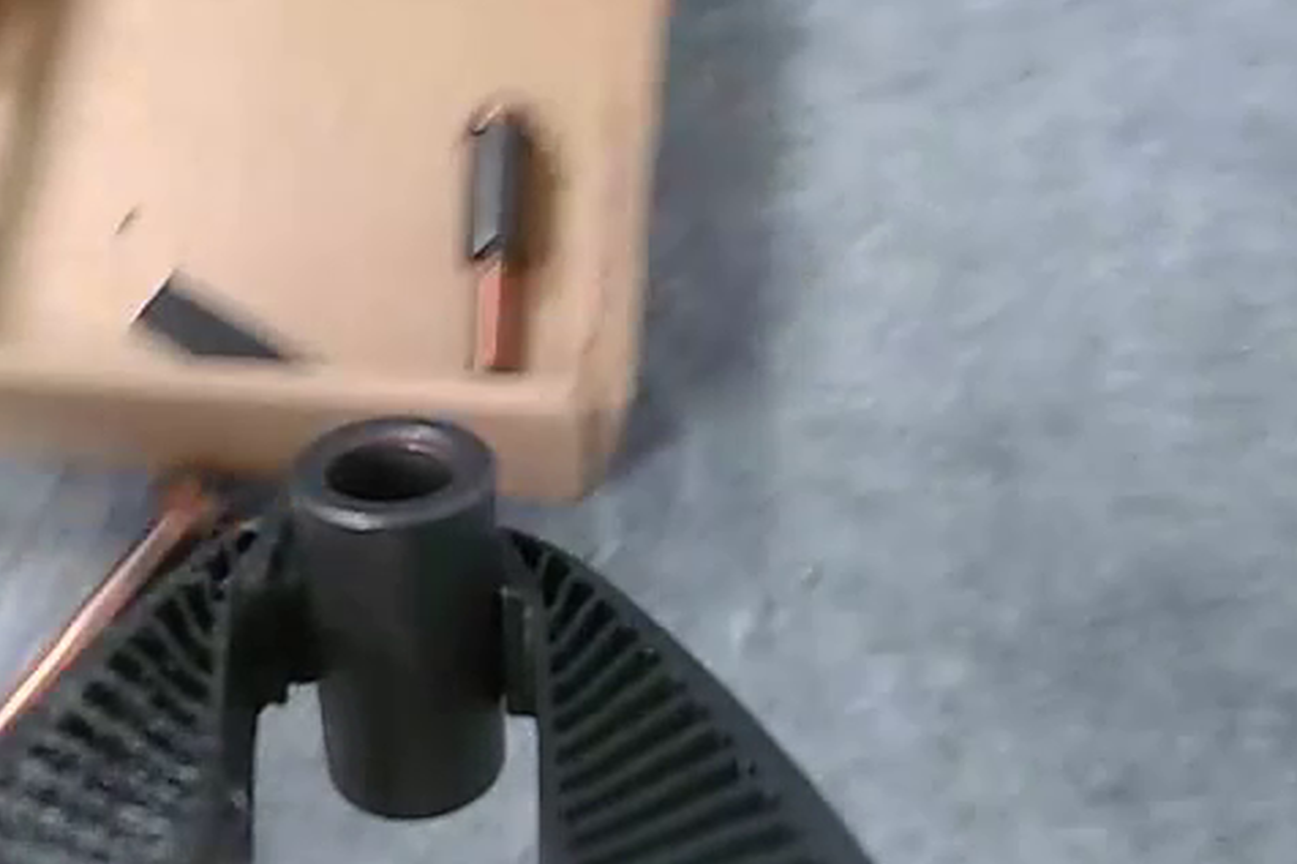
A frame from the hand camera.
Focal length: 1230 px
How far is the box at (115, 393) located from the sleeved bolt at (497, 235)? Roughly is fine.
Answer: Just about 4 in.
Which has the larger distance to the camera, the sleeved bolt at (497, 235) or the smooth black cylindrical sleeve at (393, 655)?
Answer: The sleeved bolt is the farther one.
If I'm looking through this camera, how far away is the box at (115, 393)? Roughly is fine.
Answer: Roughly 9 in.
